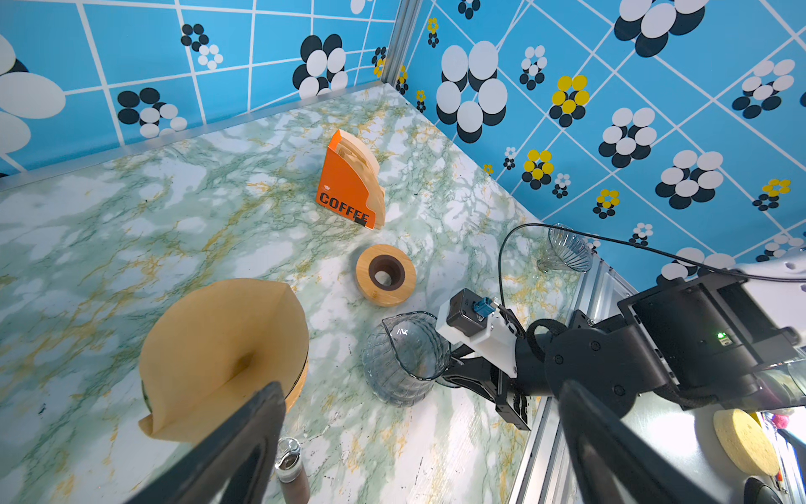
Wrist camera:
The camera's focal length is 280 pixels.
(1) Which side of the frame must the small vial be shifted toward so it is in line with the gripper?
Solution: right
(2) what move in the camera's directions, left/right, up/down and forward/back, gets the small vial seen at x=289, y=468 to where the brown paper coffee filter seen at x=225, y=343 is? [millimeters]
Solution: 49mm to the left, 96mm up, 6mm back
